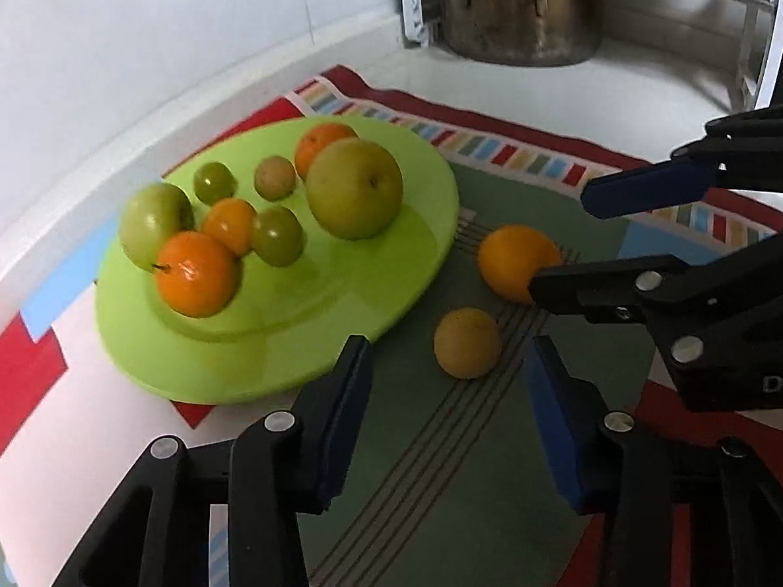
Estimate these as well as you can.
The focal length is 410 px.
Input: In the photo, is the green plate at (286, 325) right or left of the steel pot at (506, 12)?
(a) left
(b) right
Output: (a)
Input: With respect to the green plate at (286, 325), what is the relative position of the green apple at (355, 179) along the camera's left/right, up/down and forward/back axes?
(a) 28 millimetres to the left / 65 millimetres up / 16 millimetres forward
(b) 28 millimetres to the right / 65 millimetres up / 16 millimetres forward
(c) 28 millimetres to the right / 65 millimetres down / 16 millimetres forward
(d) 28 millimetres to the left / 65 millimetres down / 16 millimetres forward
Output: (b)
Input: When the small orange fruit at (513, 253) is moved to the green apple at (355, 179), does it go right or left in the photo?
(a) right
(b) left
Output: (b)
